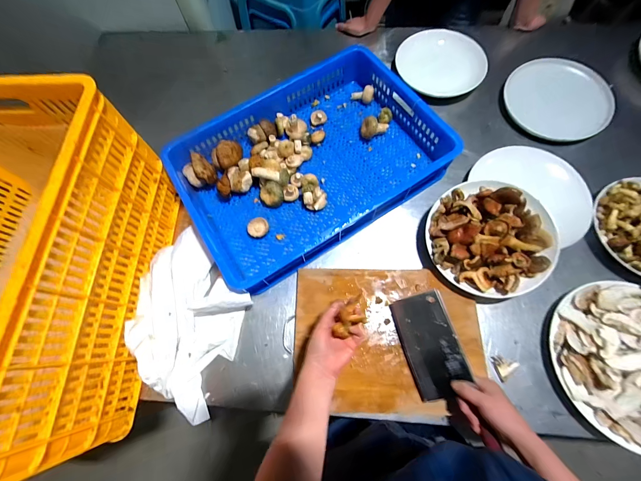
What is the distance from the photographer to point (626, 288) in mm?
560

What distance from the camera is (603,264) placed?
623 millimetres

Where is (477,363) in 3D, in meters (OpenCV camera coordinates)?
(0.309, 0.243, 0.557)

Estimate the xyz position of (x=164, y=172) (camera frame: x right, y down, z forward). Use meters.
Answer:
(-0.363, -0.158, 0.654)

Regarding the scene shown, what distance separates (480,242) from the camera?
1.825 feet

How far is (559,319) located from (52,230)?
2.906 feet

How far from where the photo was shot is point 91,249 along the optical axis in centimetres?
46.5

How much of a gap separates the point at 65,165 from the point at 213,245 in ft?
0.833

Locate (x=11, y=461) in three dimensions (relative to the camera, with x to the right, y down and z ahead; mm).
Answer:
(-386, 276, 352)

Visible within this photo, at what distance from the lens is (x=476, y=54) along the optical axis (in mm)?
806

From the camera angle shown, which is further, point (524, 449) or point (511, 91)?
point (511, 91)

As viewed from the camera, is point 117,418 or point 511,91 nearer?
point 117,418

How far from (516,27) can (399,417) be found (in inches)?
48.62

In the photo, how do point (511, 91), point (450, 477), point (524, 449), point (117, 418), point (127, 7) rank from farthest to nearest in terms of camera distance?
point (511, 91) > point (127, 7) > point (117, 418) > point (524, 449) > point (450, 477)

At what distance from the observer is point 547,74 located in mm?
1143

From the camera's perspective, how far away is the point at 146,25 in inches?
39.16

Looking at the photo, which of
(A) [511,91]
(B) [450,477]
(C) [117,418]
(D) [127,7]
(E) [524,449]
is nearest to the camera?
(B) [450,477]

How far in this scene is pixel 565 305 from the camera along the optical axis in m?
0.577

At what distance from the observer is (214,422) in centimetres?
118.2

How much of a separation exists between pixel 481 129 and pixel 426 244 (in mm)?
436

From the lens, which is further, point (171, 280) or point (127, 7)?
point (127, 7)

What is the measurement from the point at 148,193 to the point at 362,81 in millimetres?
638

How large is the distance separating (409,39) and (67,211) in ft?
3.159
